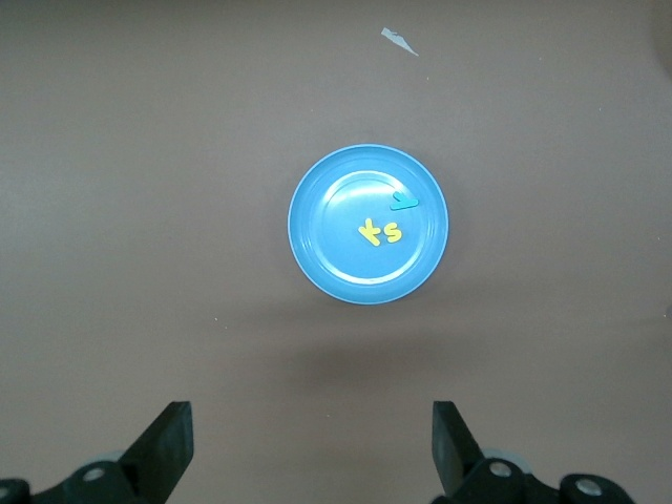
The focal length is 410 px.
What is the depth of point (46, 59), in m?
0.53
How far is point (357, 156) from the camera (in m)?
0.50
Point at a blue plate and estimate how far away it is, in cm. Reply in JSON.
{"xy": [368, 223], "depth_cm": 51.9}
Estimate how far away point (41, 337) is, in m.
0.57
